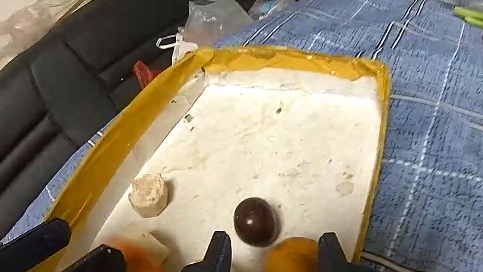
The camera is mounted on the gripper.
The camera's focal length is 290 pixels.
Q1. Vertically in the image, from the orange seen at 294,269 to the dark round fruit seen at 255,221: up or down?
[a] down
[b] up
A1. b

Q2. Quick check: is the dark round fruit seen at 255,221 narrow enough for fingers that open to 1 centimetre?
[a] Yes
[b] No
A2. b

